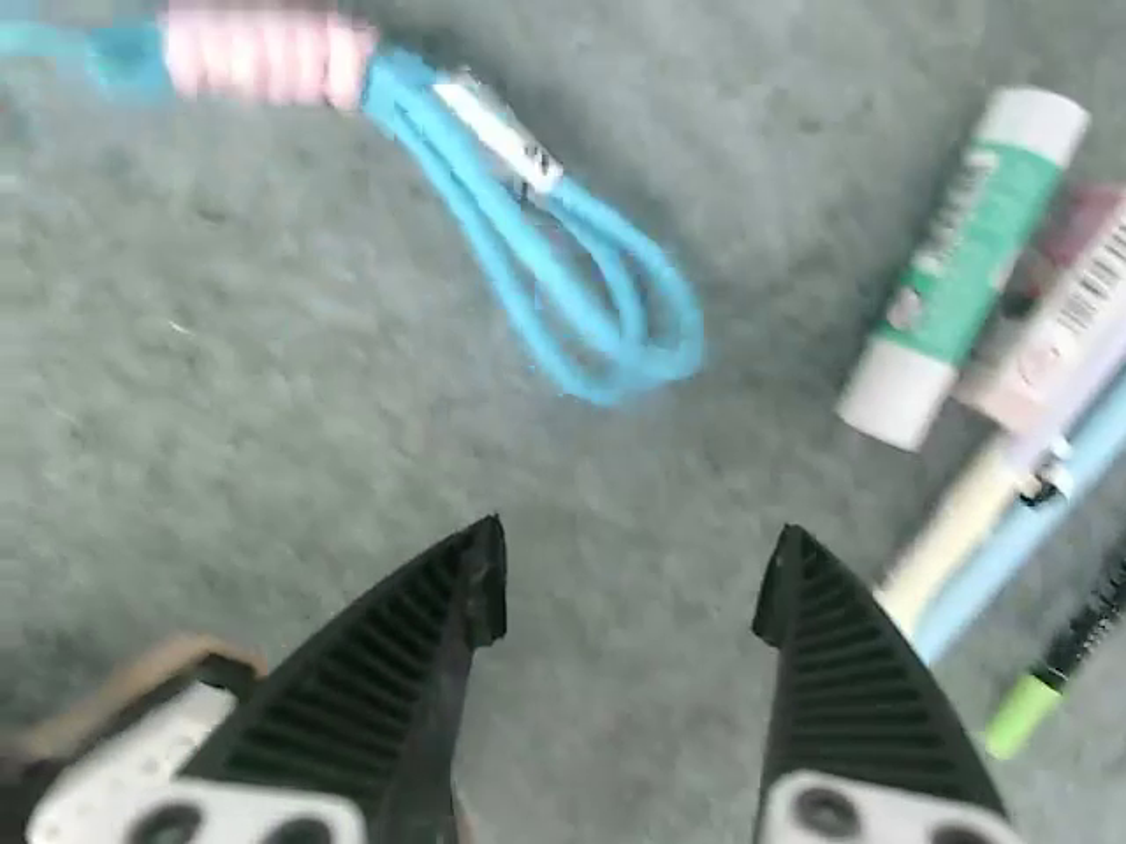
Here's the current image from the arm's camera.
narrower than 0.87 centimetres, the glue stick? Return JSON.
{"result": false}
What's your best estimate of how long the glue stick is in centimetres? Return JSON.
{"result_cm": 8.3}
